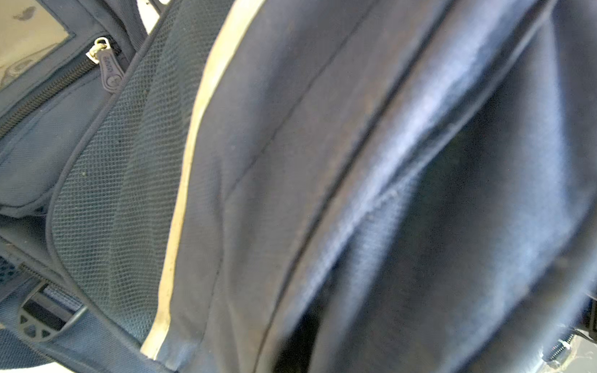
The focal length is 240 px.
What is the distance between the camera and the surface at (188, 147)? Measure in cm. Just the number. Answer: 9.4
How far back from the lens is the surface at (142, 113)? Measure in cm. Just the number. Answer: 11.6
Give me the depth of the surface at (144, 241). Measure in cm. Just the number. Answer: 11.8
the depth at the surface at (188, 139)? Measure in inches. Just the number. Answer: 3.7
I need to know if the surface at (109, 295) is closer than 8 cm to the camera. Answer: No
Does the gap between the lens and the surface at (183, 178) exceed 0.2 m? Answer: No
